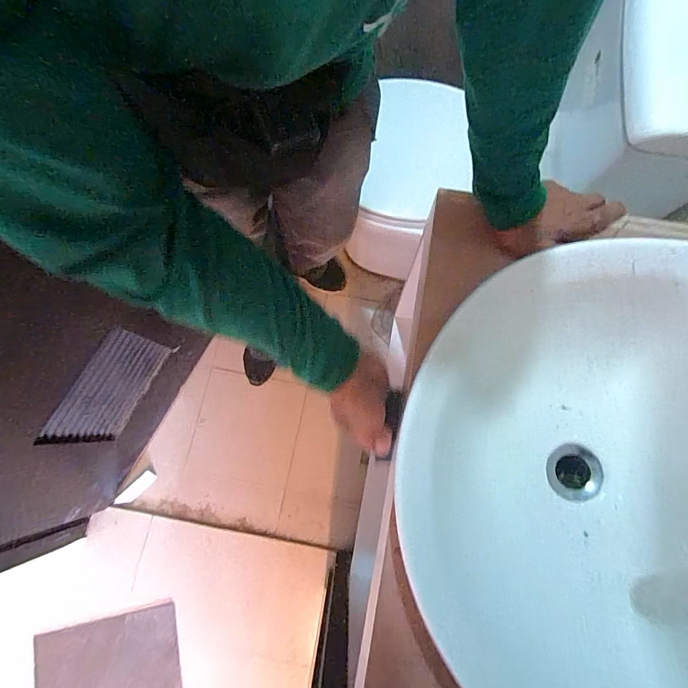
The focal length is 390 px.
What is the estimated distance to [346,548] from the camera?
107.0cm

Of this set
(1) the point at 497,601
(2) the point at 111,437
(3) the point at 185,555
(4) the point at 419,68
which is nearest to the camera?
(1) the point at 497,601

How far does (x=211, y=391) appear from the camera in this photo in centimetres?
118.0

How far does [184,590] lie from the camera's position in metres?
1.052

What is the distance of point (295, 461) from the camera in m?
1.136

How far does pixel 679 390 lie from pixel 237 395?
103.4 cm

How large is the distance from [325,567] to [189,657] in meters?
0.407

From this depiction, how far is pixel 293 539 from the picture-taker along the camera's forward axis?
1.086 metres

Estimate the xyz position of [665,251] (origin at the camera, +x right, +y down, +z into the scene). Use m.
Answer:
(0.321, -0.093, 0.385)

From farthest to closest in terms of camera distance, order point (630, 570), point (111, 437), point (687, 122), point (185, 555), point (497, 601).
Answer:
1. point (185, 555)
2. point (111, 437)
3. point (687, 122)
4. point (630, 570)
5. point (497, 601)

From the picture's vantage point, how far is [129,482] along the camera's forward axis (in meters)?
1.099

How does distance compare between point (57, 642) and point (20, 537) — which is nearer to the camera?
point (20, 537)

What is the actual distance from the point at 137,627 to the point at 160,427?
0.502m

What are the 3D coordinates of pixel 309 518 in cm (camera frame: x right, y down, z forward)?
(-9.6, 48.5, 109.0)

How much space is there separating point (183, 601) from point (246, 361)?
2.146ft

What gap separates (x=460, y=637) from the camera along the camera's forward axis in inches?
12.77

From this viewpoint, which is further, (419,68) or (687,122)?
(419,68)

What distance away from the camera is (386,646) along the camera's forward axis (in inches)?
15.09

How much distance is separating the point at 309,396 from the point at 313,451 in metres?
0.159

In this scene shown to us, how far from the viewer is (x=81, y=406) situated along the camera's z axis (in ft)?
2.688

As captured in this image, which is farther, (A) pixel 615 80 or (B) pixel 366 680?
(A) pixel 615 80

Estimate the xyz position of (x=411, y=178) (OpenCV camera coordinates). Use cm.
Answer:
(14.7, -36.4, 84.5)

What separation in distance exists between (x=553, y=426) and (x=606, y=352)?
106mm
